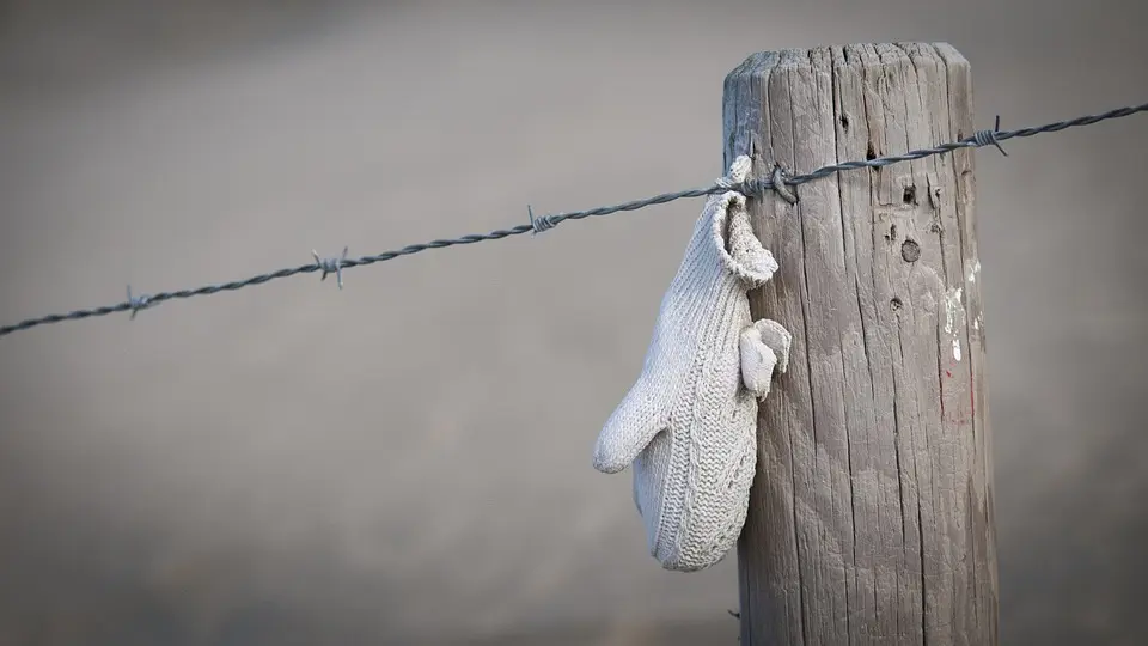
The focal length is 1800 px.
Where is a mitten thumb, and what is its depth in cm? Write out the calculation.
Pixel: (629, 428)
Opposite edges: (602, 471), (653, 389)
Size in pixels = √((653 - 602)² + (471 - 389)²) = 97 px
Actual size ≈ 5.2 cm
Depth = focal length × actual size / size in pixels = 1800 × 5.2 / 97 = 96.5 cm
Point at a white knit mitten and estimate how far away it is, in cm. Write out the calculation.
Pixel: (698, 394)
Opposite edges: (670, 566), (742, 157)
Size in pixels = √((742 - 670)² + (566 - 157)²) = 415 px
Actual size ≈ 22.3 cm
Depth = focal length × actual size / size in pixels = 1800 × 22.3 / 415 = 96.7 cm
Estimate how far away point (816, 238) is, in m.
0.955
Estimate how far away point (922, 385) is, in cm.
95.7
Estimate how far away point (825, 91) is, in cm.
94.7
